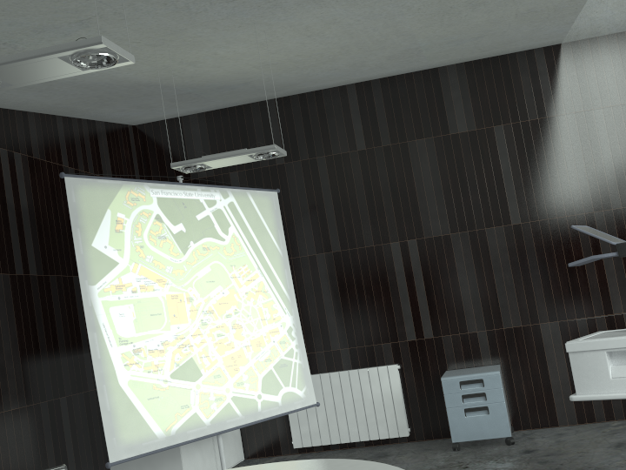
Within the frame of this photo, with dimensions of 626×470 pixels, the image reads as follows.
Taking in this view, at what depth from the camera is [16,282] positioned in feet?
17.4

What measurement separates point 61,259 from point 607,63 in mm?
4758

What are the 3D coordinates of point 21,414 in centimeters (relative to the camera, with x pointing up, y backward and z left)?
(-116, -508, 189)

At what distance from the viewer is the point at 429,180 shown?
6.81m

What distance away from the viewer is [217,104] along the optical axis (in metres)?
7.02

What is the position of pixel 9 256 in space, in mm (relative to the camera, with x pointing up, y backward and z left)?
(-144, -5275, 2024)

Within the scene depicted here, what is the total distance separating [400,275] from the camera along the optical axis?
680cm

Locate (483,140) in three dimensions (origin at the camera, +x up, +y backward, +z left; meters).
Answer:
(0.83, -6.73, -1.50)

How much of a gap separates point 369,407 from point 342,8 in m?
3.73

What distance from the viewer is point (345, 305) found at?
6.90 metres

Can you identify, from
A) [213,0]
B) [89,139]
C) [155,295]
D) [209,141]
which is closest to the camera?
[213,0]

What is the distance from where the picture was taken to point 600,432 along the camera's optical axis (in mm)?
5940

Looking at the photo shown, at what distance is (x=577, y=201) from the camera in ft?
21.2

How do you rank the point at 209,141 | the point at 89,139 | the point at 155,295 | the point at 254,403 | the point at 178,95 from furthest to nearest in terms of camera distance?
the point at 209,141 → the point at 89,139 → the point at 178,95 → the point at 254,403 → the point at 155,295

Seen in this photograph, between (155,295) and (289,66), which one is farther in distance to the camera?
(289,66)

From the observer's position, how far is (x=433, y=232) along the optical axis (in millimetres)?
6757

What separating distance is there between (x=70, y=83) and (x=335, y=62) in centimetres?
190

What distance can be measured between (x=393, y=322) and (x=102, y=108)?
3016mm

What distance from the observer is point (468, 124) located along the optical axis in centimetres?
678

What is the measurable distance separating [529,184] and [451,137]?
803mm

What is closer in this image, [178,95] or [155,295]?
[155,295]

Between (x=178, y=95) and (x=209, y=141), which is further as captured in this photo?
(x=209, y=141)

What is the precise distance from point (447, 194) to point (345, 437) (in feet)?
7.62
